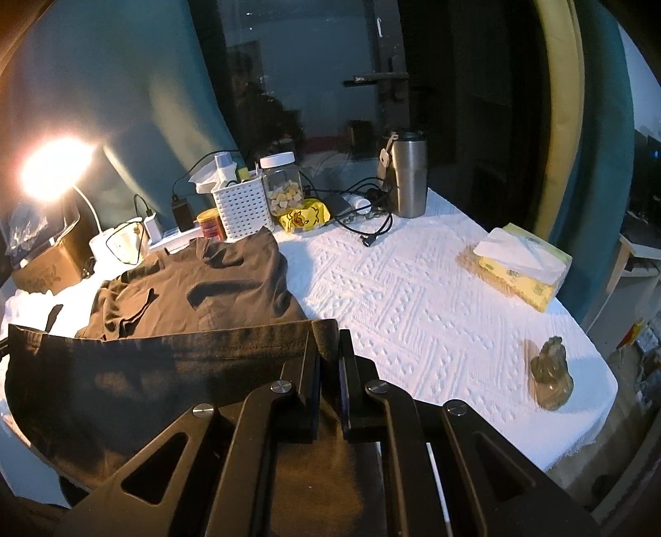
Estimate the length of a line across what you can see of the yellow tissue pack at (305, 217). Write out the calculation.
Physical size ≈ 8.6 cm
Opposite edges: (286, 231), (324, 205)
Size in the image = √((324 − 286)² + (231 − 205)²) = 46 px
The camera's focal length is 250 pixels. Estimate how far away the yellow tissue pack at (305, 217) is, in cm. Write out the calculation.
Distance from the camera = focal length × physical size ÷ size in the image = 250 × 8.6 ÷ 46 = 46.7 cm
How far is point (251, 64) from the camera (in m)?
0.410
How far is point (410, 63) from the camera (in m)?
0.438
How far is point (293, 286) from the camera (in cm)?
35.0
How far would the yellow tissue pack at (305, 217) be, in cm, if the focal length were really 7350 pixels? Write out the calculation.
Distance from the camera = focal length × physical size ÷ size in the image = 7350 × 8.6 ÷ 46 = 1374.1 cm
